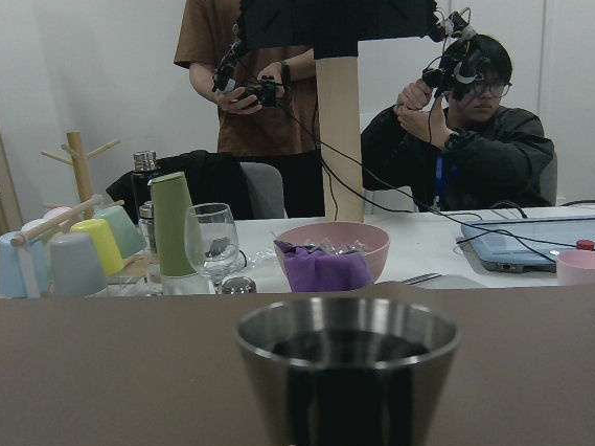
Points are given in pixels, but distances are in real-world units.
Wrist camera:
Input: Kindly provide the distance between the point at (328, 266) and the point at (157, 15). No need to be exact.
Output: 82 in
Input: Compare the depth of the point at (76, 158) and the point at (136, 93). Which is farther?
Output: the point at (136, 93)
Input: Which object lies further away from the lens, the point at (157, 15) or the point at (440, 39)?
Output: the point at (157, 15)
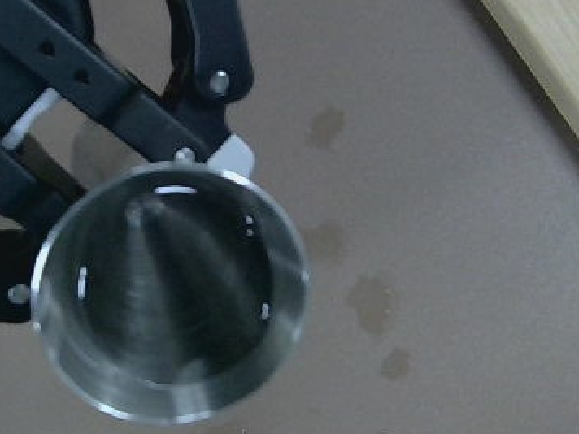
Input: Kindly provide the distance between the point at (205, 330) and the point at (122, 243). No need to be exact.
Output: 1 in
Input: Compare the depth of the point at (342, 38) and the point at (205, 330). Which is farther?
Output: the point at (342, 38)
Input: Which object lies further away from the lens, the point at (36, 295) or the point at (542, 189)?
Output: the point at (542, 189)
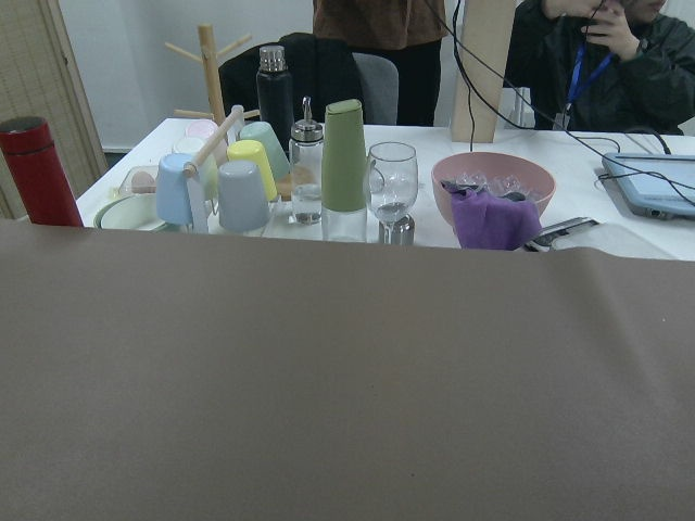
Input: Kindly provide the distance between the point at (390, 478) and the point at (241, 277). No need to be exact.
Output: 12 in
Input: Compare the depth of the point at (617, 375) and the point at (353, 271). Which is farther?
Output: the point at (353, 271)
Input: Which object lies further away from the lens, the point at (241, 277) or the point at (331, 487)?
Output: the point at (241, 277)
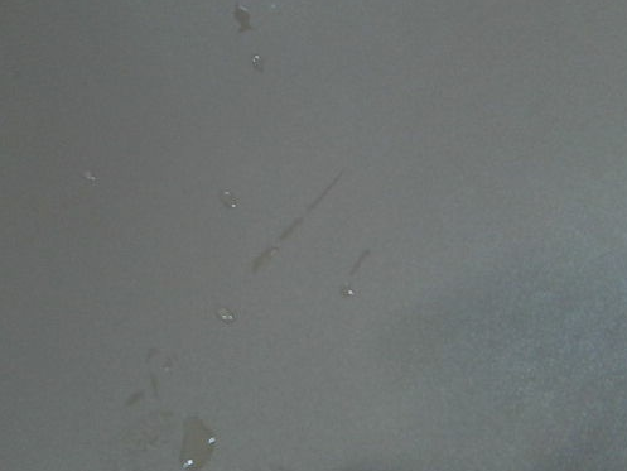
Input: Kindly provide the distance between the point at (274, 143) and the point at (77, 275). No need to be exact.
Output: 3 in
Input: Compare the depth of the point at (99, 369) and the point at (274, 143). Which is farther?
Output: the point at (274, 143)
